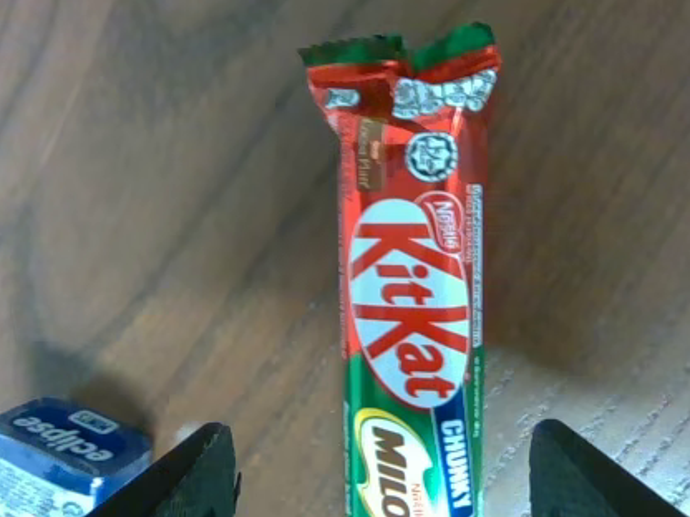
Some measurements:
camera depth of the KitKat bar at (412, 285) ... 10 cm
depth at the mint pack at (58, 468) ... 13 cm
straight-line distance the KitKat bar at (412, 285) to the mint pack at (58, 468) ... 10 cm
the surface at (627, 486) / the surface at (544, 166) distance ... 6 cm
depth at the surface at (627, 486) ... 7 cm
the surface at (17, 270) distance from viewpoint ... 16 cm
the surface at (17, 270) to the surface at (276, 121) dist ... 9 cm
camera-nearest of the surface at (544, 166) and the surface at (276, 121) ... the surface at (544, 166)
